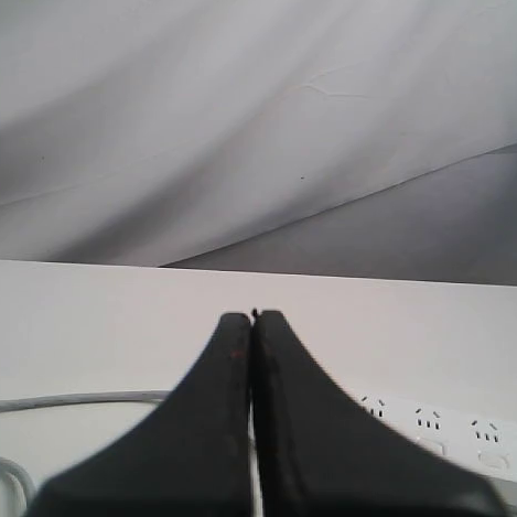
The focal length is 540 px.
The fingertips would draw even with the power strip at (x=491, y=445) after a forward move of 0.210m.
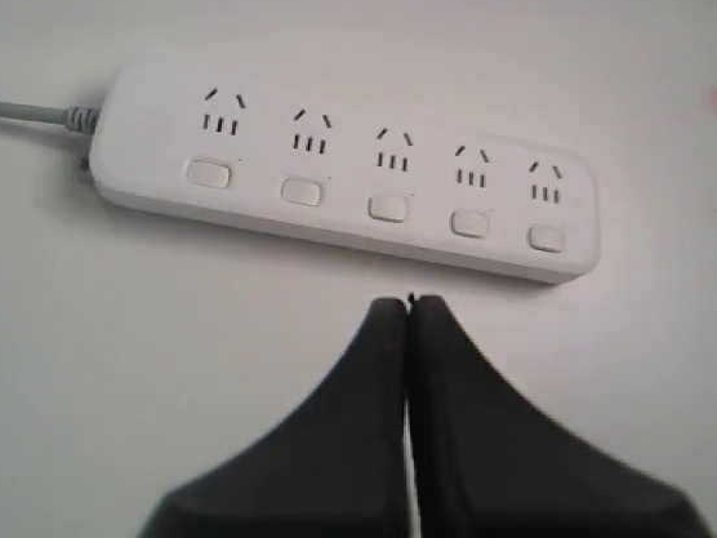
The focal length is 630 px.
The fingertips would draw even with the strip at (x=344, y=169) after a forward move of 0.180m.
